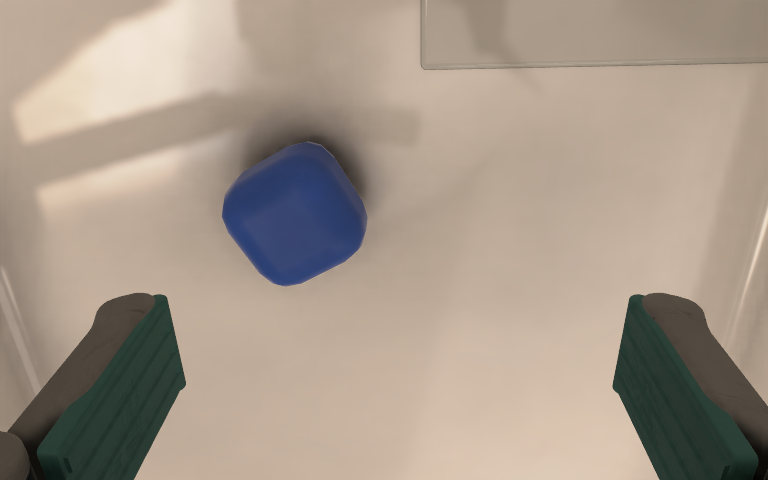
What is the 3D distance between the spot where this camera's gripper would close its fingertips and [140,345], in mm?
52

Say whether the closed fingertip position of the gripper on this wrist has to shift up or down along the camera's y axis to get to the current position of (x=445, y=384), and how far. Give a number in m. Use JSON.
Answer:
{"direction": "down", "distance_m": 0.041}

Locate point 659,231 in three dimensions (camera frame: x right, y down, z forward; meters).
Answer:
(0.103, -0.003, 0.230)

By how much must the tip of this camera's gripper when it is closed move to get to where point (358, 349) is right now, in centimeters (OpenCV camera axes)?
(-1.3, 2.5, 12.5)

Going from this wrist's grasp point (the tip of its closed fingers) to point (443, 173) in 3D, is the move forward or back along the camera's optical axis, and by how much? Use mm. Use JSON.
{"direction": "forward", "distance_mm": 87}

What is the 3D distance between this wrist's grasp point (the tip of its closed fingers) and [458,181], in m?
0.101

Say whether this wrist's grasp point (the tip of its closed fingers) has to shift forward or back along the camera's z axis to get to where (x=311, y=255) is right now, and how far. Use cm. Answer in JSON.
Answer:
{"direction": "forward", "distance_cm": 6.6}

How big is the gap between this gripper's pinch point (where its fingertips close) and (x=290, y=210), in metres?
0.073

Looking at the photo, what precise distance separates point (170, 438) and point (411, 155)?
0.179 meters

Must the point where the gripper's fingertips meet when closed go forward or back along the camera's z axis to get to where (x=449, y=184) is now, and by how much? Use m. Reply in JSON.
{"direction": "forward", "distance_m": 0.089}

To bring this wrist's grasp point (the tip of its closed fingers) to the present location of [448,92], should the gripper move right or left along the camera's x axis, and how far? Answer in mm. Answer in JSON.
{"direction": "right", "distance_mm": 19}

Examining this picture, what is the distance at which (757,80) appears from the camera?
0.665 ft

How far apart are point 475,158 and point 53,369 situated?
0.674 ft

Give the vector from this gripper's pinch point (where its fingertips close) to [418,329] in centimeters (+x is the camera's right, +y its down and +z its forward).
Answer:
(1.2, 1.6, 12.0)

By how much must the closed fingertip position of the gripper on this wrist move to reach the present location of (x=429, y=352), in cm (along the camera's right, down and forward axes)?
(1.7, 2.6, 12.5)

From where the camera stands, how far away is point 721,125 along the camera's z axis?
0.210 meters

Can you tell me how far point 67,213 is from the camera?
0.235 meters

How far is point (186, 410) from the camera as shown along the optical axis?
0.918ft

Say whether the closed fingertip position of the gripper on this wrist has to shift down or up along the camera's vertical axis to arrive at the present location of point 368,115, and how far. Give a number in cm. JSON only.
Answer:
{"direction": "up", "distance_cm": 6.5}

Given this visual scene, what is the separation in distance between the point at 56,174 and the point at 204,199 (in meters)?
0.055
